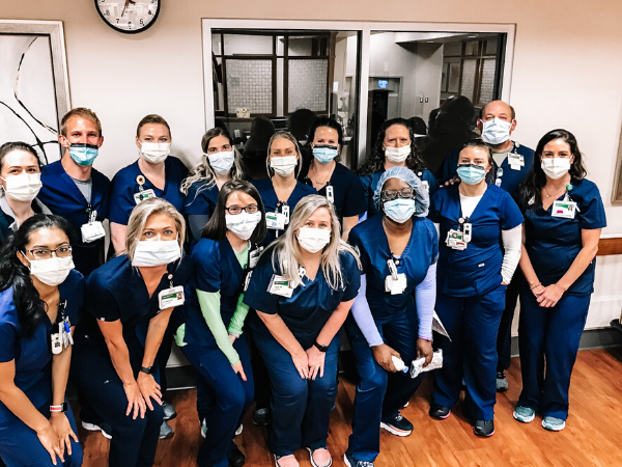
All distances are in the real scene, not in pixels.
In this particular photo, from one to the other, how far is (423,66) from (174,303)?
2.00m

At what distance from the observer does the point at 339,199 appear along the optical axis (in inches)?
112

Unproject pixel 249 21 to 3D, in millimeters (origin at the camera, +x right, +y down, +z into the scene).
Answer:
(-327, -1123, 2883)

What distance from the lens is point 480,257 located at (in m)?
2.66

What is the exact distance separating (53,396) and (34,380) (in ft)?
0.41

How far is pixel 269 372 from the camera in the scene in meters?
2.44

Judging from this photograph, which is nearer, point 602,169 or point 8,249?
point 8,249

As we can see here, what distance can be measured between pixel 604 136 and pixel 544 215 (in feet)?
3.57

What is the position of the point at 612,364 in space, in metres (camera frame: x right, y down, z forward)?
(1.95, 0.85, 3.54)

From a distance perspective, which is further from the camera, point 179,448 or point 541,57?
point 541,57

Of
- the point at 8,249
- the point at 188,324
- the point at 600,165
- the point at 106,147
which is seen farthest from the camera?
the point at 600,165

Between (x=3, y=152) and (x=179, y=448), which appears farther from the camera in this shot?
(x=179, y=448)

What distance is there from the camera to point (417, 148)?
3.05 m

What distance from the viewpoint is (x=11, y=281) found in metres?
1.81

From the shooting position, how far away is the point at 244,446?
2711mm

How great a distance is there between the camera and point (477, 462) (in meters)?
2.61

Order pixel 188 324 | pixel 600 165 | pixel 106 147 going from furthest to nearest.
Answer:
pixel 600 165
pixel 106 147
pixel 188 324

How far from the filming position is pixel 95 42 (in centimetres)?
275

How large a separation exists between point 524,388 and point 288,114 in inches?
78.6

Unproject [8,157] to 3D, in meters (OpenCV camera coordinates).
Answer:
(-1.15, -0.29, 2.06)

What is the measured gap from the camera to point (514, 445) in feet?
9.00

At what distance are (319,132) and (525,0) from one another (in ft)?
4.85

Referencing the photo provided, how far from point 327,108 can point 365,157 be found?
1.24 feet
